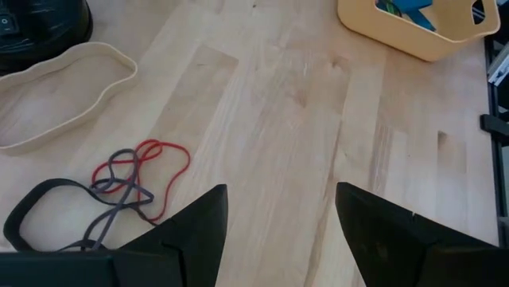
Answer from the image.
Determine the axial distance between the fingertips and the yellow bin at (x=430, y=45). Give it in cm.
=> 28.6
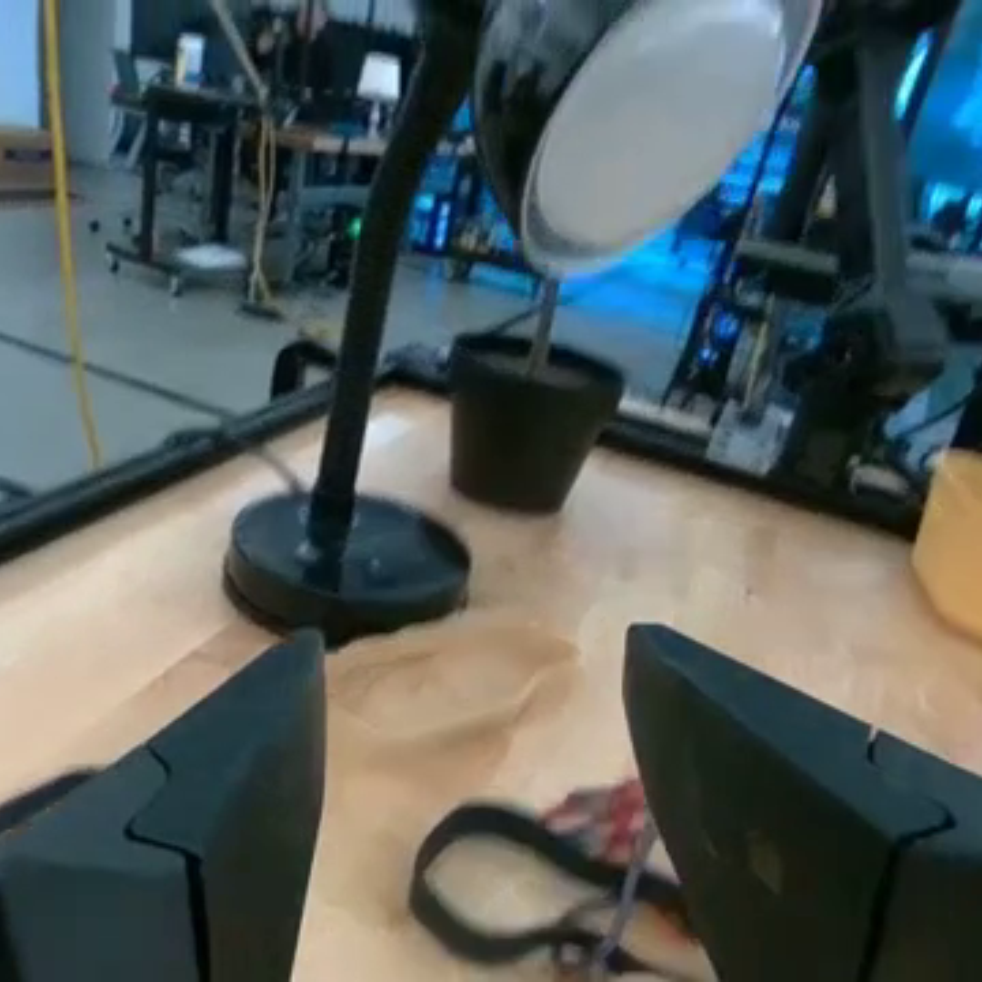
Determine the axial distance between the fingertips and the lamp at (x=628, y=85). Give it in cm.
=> 20.2
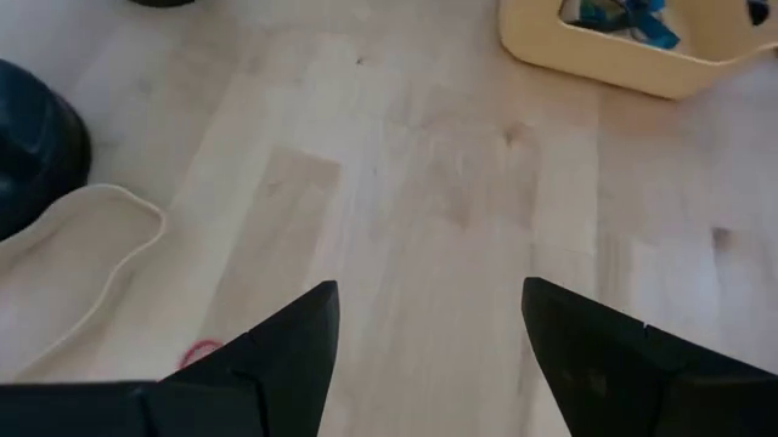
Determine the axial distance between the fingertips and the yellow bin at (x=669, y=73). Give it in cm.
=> 23.0
